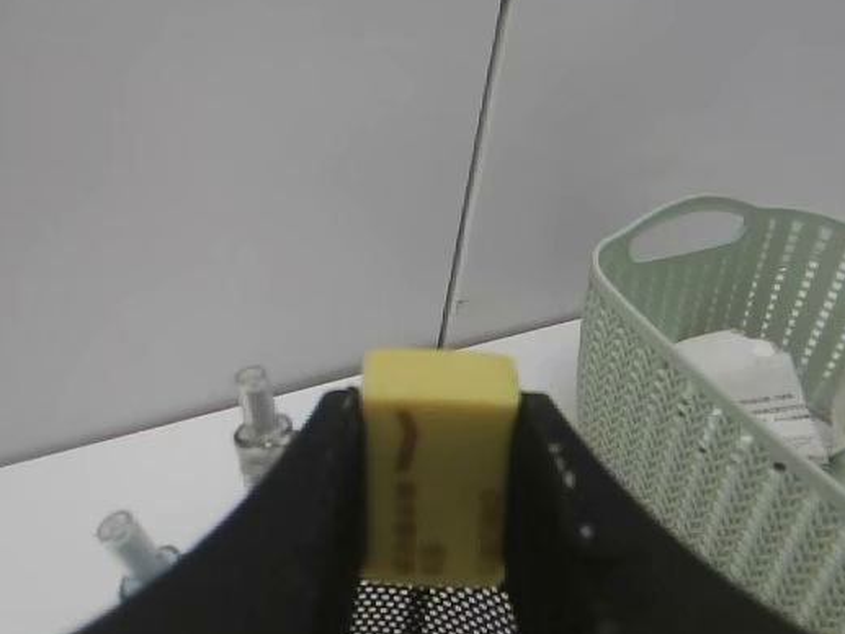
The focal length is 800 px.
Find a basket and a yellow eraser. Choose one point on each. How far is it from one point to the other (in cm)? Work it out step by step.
Basket: pixel (836, 543), depth ≈ 20.7 cm
Yellow eraser: pixel (440, 407), depth ≈ 10.3 cm
Difference across the image ≈ 11.8 cm
Depth difference = 20.7 − 10.3 = 10.4 cm
Total distance = √(difference across the image² + depth difference²) = √(11.8² + 10.4²) = 15.7 cm
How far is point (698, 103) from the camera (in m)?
0.380
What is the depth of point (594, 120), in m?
0.352
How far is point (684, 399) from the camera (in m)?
0.247
